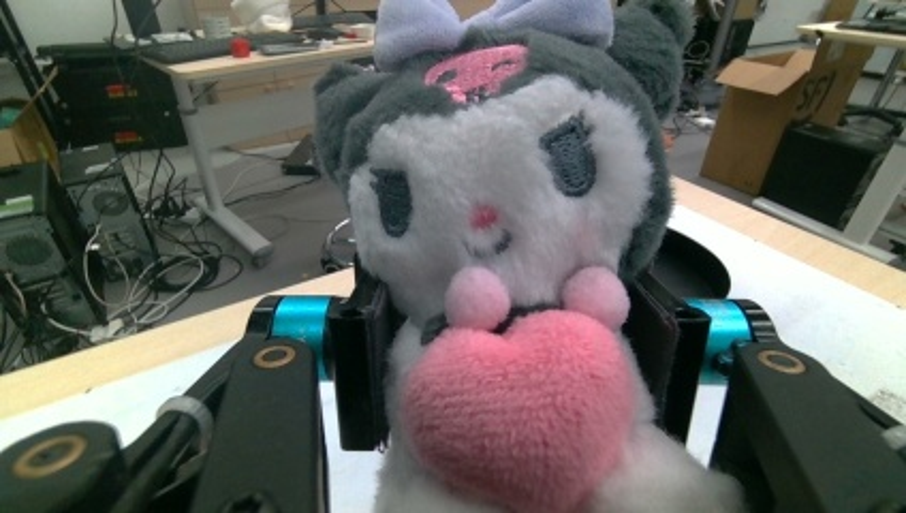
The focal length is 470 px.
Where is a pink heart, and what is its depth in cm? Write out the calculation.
Position in the image: (520, 400)
Edge pixels: (402, 411), (633, 411)
Apparent span = 633 - 402 = 231 px
Actual span ≈ 3.2 cm
Depth = focal length × actual span / apparent span = 470 × 3.2 / 231 = 6.5 cm
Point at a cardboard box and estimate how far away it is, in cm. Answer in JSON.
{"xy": [791, 86], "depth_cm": 176.4}
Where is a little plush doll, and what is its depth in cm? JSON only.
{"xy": [488, 144], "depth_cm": 7.4}
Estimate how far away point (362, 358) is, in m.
0.079
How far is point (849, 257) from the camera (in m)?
0.490
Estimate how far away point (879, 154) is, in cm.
156.8
